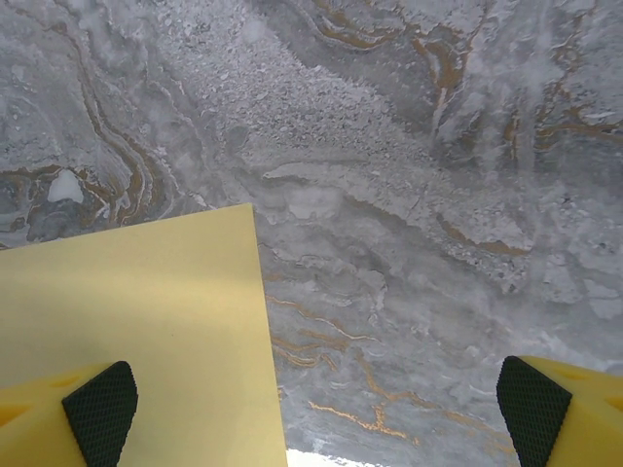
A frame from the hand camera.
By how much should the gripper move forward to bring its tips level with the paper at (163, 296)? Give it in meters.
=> 0.084 m
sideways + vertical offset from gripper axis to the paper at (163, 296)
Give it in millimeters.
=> 73 mm left / 34 mm down
